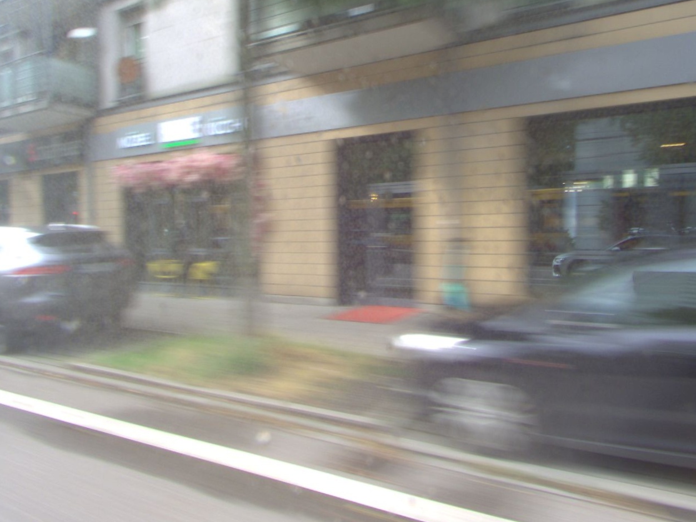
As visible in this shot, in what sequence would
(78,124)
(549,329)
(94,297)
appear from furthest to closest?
(78,124)
(94,297)
(549,329)

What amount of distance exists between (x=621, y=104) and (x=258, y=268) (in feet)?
17.8

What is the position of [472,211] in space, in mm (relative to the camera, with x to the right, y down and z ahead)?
(1977, -766, 8655)

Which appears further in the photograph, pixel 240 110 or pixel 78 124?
pixel 78 124

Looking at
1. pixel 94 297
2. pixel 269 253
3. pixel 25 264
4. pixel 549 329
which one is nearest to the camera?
pixel 549 329

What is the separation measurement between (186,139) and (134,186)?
8.16ft

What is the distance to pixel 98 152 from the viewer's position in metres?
13.5

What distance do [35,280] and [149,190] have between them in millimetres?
7017

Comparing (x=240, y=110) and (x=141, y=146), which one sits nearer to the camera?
(x=240, y=110)

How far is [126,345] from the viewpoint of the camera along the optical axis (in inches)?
293

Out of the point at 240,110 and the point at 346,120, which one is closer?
the point at 240,110

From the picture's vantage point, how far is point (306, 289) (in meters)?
10.4

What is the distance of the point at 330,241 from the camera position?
10122mm

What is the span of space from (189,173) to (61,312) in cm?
544

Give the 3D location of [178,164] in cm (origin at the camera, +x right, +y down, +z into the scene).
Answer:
(-373, -206, 1191)

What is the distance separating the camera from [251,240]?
6.03m

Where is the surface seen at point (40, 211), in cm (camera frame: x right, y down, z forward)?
(-853, -131, 1506)

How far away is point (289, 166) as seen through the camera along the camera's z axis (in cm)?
1048

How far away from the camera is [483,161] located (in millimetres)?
8513

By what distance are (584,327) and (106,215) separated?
1271cm

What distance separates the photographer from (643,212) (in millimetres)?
15256

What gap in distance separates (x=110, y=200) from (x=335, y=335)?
27.9 ft

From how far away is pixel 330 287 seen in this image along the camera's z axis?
33.3 feet
